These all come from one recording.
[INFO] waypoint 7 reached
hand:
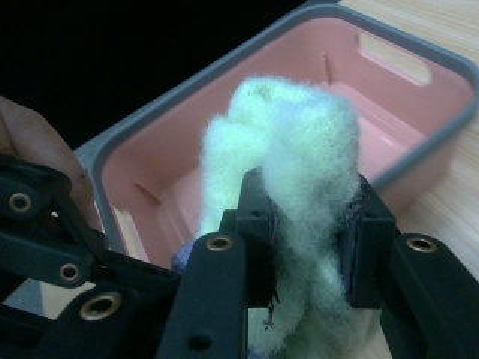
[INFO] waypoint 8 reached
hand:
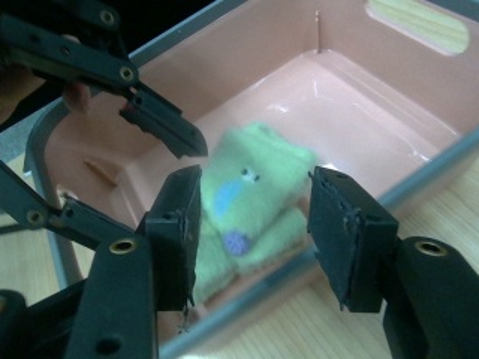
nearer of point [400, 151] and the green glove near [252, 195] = The green glove near [252, 195]
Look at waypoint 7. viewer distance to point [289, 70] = 33.6 cm
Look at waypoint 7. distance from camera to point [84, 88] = 99.7 cm
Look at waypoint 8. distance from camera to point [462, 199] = 21.7 cm
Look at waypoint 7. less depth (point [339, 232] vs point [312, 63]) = Point [339, 232]
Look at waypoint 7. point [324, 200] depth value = 7.8 cm
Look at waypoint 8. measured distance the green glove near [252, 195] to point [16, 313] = 15.1 cm
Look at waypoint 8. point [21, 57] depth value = 11.5 cm
